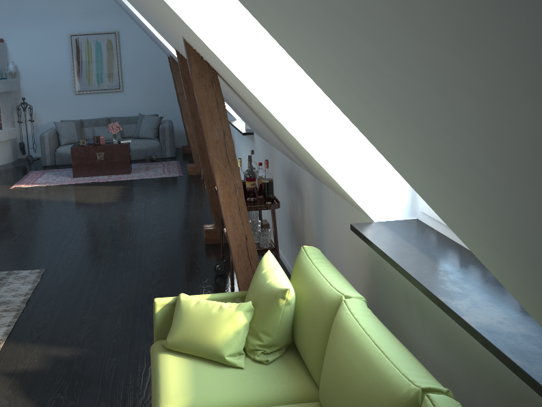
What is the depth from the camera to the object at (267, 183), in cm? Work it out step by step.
Edges: (267, 159), (269, 201)
True span across the line of sight: about 29.5 cm
Span in the image = sqrt((269 - 267)^2 + (201 - 159)^2) = 42 px
Focal length: about 610 px
Distance = focal length * true span / span in the image = 610 * 29.5 / 42 = 428.5 cm
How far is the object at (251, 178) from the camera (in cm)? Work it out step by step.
Edges: (250, 154), (251, 202)
True span across the line of sight: about 33.8 cm
Span in the image = sqrt((251 - 250)^2 + (202 - 154)^2) = 48 px
Distance = focal length * true span / span in the image = 610 * 33.8 / 48 = 429.5 cm
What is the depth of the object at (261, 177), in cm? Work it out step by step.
Edges: (260, 161), (261, 196)
True span across the line of sight: about 25.2 cm
Span in the image = sqrt((261 - 260)^2 + (196 - 161)^2) = 35 px
Distance = focal length * true span / span in the image = 610 * 25.2 / 35 = 439.2 cm
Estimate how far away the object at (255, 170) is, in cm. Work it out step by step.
Edges: (252, 150), (258, 185)
True span across the line of sight: about 27.6 cm
Span in the image = sqrt((258 - 252)^2 + (185 - 150)^2) = 36 px
Distance = focal length * true span / span in the image = 610 * 27.6 / 36 = 467.7 cm
